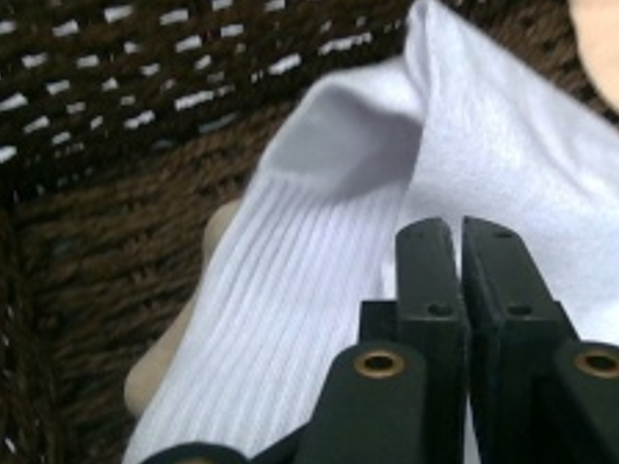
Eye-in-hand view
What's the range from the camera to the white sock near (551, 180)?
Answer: 11.0 cm
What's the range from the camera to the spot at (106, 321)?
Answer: 17.9 cm
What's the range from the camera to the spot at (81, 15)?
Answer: 16.4 cm
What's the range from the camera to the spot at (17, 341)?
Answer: 16.1 cm
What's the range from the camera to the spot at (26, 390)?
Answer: 15.4 cm
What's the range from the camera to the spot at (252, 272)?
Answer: 11.9 cm
